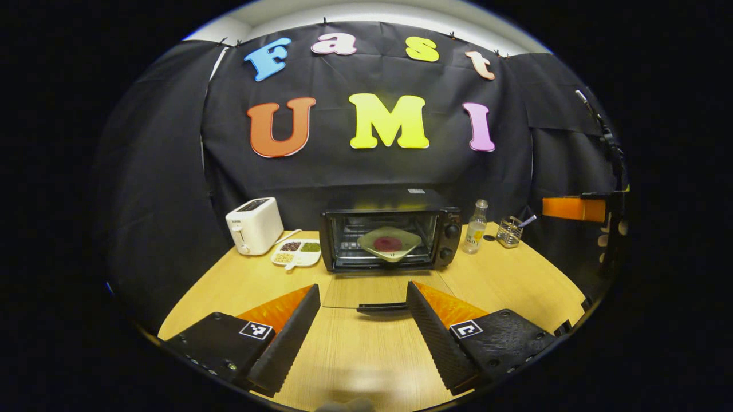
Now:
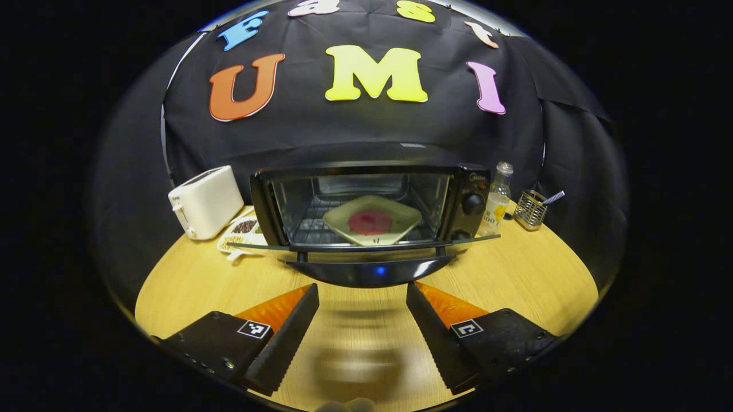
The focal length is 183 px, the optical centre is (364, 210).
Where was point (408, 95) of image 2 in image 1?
[414, 143]
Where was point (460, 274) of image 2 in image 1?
[449, 280]
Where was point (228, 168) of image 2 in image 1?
[274, 199]
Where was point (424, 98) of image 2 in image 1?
[426, 145]
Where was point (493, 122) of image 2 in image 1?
[485, 158]
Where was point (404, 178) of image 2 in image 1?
[409, 216]
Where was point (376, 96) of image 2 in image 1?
[389, 145]
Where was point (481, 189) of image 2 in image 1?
[456, 222]
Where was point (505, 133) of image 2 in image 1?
[495, 166]
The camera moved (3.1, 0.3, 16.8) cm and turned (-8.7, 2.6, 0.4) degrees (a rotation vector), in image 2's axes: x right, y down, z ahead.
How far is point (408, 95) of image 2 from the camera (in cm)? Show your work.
Same point in image 1: (414, 143)
Lens distortion: too large to triangulate
Estimated depth ≈ 44.7 cm
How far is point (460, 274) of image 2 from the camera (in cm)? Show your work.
Same point in image 1: (449, 280)
Lens distortion: too large to triangulate
Estimated depth ≈ 25.4 cm
